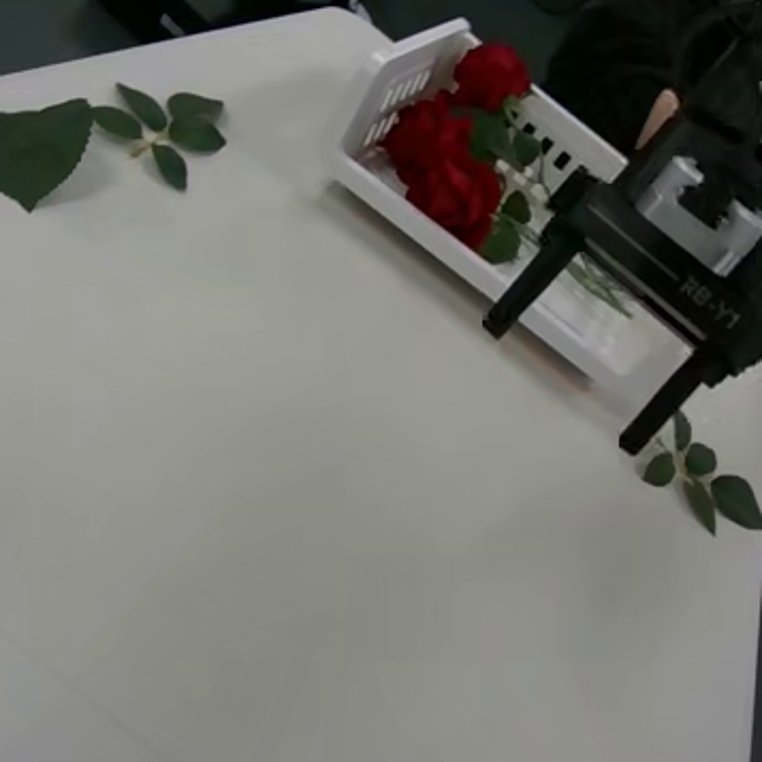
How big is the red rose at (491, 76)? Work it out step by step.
True span ≈ 7.5 cm
Edge pixels: (456, 98), (520, 59)
Span in the image = √((520 - 456)² + (98 - 59)²) = 75 px
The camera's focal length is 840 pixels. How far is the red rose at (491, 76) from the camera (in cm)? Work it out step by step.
Distance from the camera = focal length · true span / span in the image = 840 · 7.5 / 75 = 84.0 cm
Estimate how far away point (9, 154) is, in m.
0.549
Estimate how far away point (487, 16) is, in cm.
386.1
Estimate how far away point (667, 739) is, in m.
0.547
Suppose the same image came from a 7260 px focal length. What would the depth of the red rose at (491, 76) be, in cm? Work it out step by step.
Distance from the camera = focal length · true span / span in the image = 7260 · 7.5 / 75 = 726.0 cm
